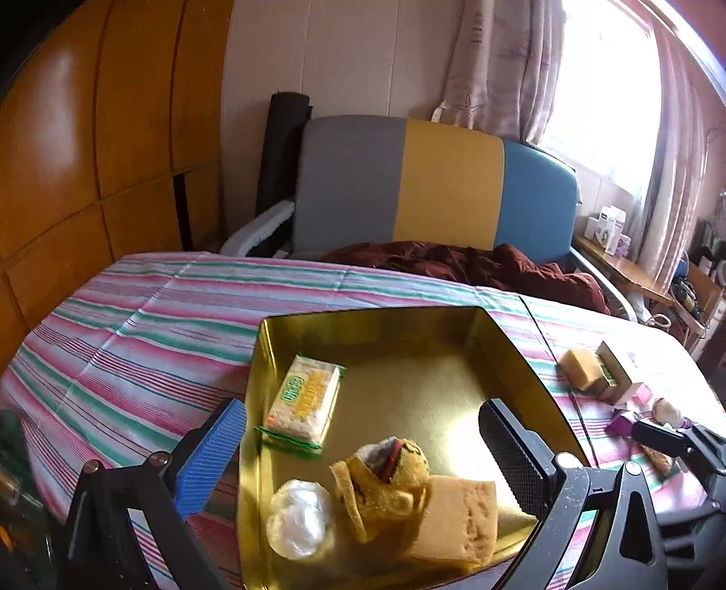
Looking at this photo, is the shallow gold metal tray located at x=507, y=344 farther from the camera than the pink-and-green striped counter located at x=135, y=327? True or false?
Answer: False.
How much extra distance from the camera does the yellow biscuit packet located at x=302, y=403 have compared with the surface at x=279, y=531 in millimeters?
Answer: 111 millimeters.
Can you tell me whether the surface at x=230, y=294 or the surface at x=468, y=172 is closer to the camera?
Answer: The surface at x=230, y=294.
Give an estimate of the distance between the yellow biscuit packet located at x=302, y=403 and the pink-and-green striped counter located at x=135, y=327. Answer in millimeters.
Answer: 320 millimeters.
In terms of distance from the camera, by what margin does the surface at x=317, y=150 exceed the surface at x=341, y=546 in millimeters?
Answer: 718 millimeters.
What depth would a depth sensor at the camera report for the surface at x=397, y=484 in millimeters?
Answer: 160 millimeters.
